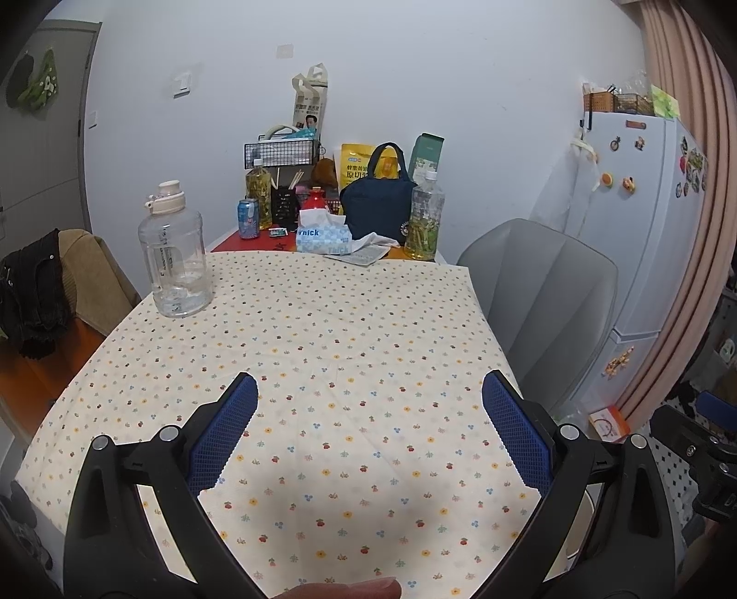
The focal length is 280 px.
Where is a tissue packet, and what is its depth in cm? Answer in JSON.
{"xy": [328, 240], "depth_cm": 67.9}
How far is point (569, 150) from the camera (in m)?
0.922
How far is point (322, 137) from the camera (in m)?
0.957
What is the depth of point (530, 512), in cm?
18.9
